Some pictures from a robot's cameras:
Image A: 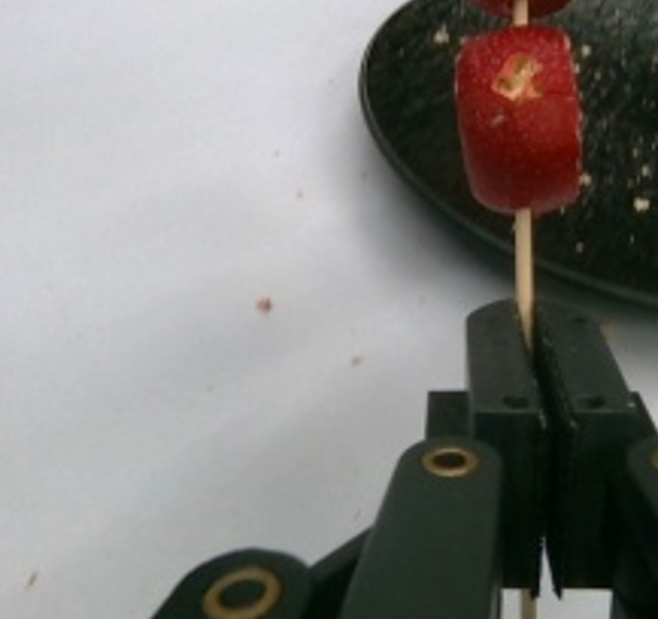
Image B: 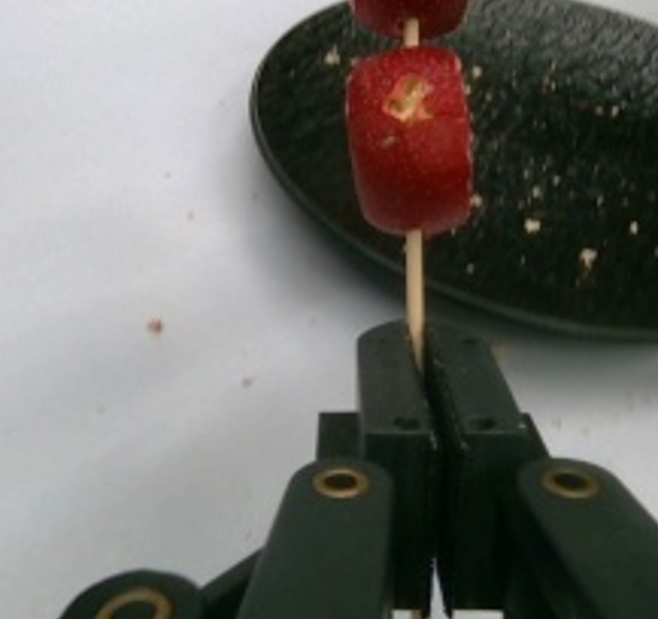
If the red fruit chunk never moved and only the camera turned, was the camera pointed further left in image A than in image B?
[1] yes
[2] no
1

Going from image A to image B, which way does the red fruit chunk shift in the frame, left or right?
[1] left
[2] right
1

